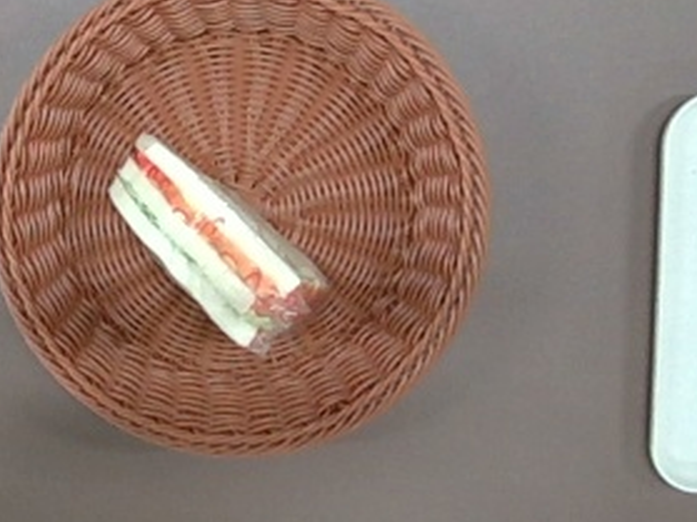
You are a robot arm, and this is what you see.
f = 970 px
the sandwich near (x=218, y=243) to the basket near (x=390, y=128) straight line (m) = 0.150
depth at the basket near (x=390, y=128) (m) = 0.606
dist pixel (x=73, y=420) to pixel (x=281, y=280) (m) = 0.217
